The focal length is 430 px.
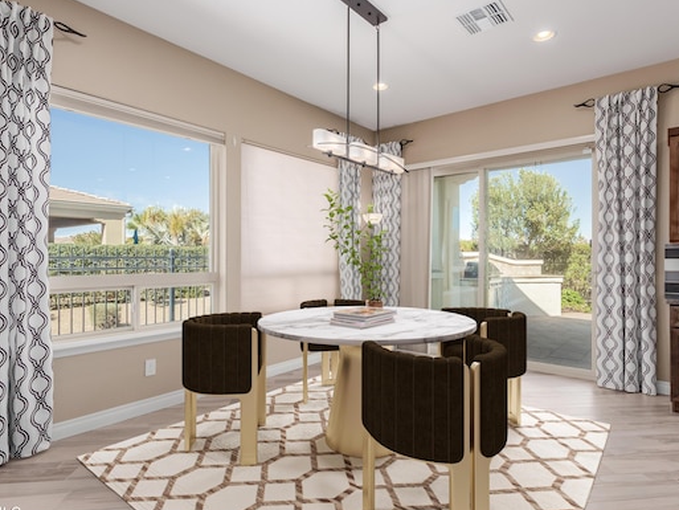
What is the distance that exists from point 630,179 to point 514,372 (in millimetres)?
2219

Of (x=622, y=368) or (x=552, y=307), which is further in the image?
(x=552, y=307)

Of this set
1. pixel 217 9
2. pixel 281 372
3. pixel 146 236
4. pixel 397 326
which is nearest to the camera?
pixel 397 326

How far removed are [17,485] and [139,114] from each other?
2.45 m

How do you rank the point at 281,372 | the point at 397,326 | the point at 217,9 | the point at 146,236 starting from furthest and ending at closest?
the point at 281,372, the point at 146,236, the point at 217,9, the point at 397,326

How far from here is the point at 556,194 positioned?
438cm

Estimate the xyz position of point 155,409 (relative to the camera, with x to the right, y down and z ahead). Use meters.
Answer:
(-1.41, 1.19, 3.31)

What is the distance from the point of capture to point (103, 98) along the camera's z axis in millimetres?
3006

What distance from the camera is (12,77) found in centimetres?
252

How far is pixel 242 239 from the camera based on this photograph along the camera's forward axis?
3.98 m

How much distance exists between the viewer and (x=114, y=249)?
324 centimetres

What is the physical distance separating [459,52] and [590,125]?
61.6 inches

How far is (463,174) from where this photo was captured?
5.00m

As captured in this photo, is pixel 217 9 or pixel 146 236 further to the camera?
pixel 146 236

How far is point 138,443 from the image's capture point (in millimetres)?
2677

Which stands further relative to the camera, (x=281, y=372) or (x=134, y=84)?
(x=281, y=372)

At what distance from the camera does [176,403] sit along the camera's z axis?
3.46 meters

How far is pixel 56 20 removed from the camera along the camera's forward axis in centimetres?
277

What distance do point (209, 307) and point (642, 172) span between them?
397 cm

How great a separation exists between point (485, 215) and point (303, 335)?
3.37m

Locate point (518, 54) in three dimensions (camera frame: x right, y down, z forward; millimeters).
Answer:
(1476, -1648, 3493)

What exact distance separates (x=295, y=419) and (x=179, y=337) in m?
1.21

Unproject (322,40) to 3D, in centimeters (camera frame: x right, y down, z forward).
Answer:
(-13, -165, 330)
